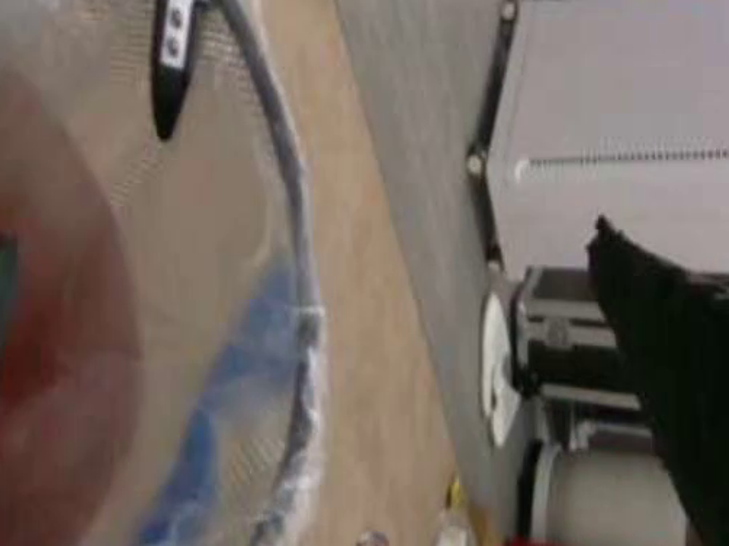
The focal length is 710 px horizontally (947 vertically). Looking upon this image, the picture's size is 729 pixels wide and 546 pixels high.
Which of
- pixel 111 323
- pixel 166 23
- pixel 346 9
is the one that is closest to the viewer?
pixel 166 23

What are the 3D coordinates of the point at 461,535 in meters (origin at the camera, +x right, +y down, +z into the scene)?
(0.219, 0.465, 1.735)

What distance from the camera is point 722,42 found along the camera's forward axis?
1850 mm

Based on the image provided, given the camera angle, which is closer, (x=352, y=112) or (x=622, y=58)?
(x=352, y=112)

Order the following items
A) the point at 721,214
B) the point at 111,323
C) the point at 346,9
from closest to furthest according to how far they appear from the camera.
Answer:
1. the point at 111,323
2. the point at 346,9
3. the point at 721,214

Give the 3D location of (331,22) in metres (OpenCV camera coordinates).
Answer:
(-0.058, -0.310, 1.169)

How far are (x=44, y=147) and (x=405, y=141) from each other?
3.914 feet

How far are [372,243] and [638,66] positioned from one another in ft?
3.062

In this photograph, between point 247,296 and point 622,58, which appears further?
point 622,58

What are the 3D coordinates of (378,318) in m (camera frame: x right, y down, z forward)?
(0.020, 0.065, 1.372)

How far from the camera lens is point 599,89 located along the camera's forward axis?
1890mm

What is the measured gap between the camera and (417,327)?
1558 mm

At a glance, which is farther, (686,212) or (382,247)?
(686,212)

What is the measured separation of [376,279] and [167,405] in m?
1.058

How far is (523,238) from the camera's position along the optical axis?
1953 millimetres

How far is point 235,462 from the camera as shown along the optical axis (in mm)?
276

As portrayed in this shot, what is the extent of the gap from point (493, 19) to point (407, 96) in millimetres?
732

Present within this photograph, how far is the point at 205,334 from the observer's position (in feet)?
1.011

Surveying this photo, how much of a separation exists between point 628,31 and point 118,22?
6.214 feet

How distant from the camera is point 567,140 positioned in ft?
5.989

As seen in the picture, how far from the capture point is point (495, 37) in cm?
213.3

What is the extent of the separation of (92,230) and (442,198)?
1396mm

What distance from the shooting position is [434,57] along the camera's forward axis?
163.8 centimetres
